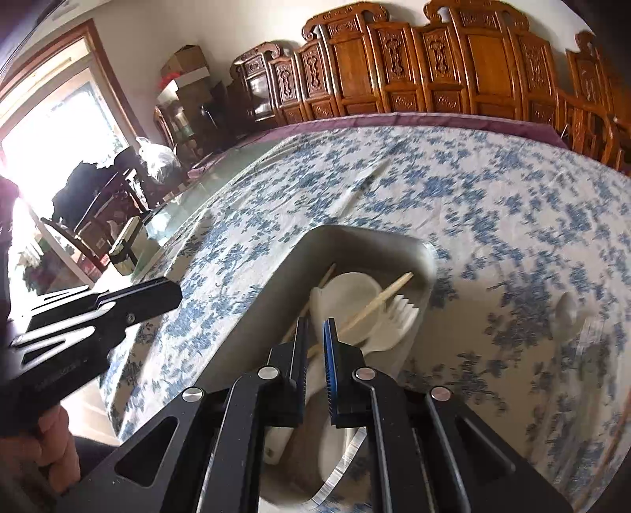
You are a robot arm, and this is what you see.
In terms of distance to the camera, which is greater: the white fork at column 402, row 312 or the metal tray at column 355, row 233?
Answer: metal tray
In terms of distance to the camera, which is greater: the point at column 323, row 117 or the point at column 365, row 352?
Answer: point at column 323, row 117
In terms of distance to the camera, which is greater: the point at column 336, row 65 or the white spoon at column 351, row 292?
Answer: point at column 336, row 65
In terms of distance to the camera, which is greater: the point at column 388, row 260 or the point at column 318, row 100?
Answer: point at column 318, row 100
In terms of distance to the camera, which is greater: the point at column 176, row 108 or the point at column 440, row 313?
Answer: point at column 176, row 108
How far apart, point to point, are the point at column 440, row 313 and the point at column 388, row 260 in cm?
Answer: 6.6
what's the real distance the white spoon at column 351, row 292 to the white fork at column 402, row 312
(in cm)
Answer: 4.5
